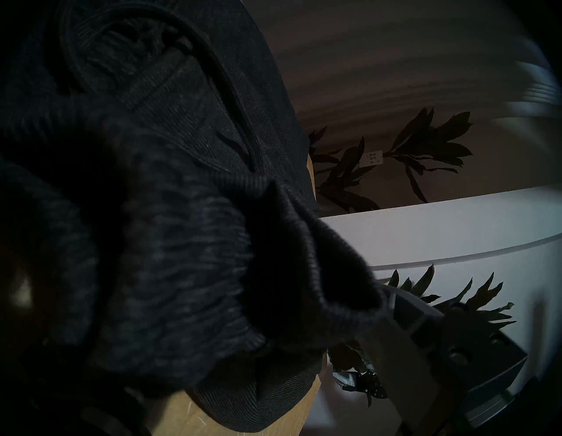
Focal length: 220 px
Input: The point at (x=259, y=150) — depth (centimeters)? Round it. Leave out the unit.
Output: 17
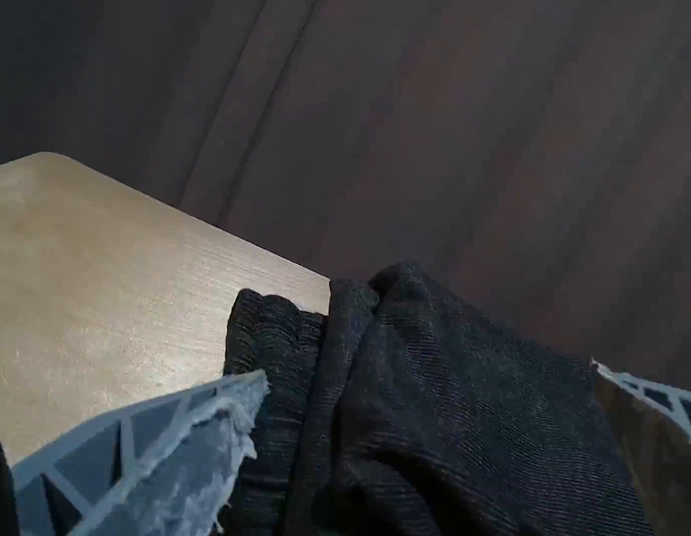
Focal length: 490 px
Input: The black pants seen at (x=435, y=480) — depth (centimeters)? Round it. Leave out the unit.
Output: 12
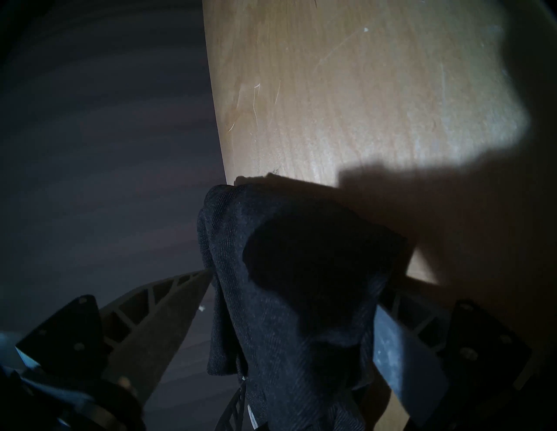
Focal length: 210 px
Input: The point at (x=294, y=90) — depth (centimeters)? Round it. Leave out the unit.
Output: 12
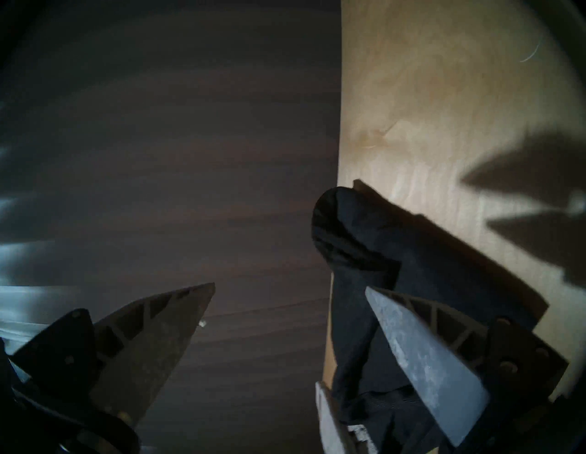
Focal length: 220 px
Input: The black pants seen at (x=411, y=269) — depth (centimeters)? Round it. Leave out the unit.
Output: 17
